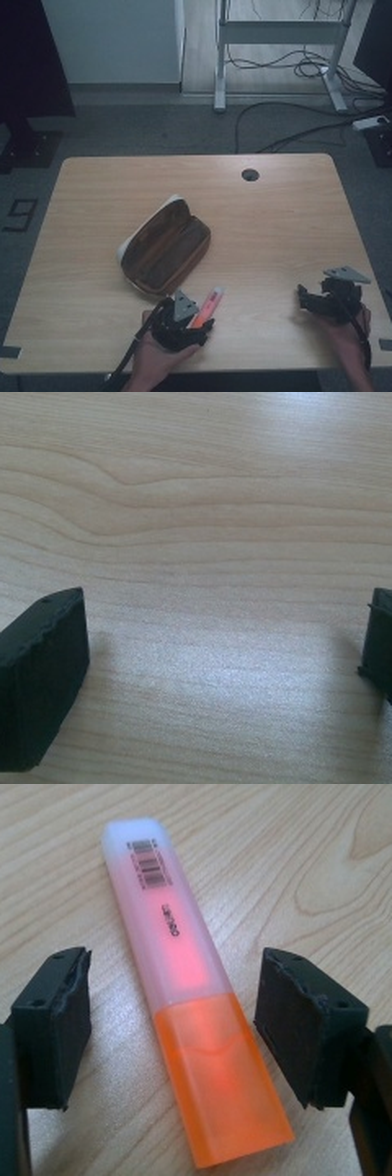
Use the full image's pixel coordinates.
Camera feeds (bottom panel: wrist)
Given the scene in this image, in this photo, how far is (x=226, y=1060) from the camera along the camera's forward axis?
9.2 cm

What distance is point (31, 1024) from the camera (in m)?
0.067

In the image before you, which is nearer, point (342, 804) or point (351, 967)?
point (351, 967)

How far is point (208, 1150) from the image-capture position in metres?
0.084

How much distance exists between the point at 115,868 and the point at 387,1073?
0.102 m

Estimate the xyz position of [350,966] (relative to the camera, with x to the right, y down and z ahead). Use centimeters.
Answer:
(5.4, -0.5, 13.4)

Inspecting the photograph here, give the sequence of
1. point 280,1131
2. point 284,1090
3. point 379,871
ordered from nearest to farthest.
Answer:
point 280,1131 → point 284,1090 → point 379,871

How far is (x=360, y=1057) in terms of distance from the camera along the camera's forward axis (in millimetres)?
74

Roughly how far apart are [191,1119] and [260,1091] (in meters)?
0.018

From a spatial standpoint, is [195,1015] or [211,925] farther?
[211,925]

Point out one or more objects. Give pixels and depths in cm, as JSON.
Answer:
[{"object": "orange highlighter", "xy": [187, 996], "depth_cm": 9.8}]

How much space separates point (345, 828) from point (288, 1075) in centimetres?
13.1

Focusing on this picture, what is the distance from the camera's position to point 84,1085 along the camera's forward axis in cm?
9.8

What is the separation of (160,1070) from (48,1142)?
0.036 metres

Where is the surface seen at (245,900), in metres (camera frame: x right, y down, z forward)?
(0.019, -0.031, 0.141)

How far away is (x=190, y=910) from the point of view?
0.114m

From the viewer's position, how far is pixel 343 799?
0.182m

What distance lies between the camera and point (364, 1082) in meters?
0.073
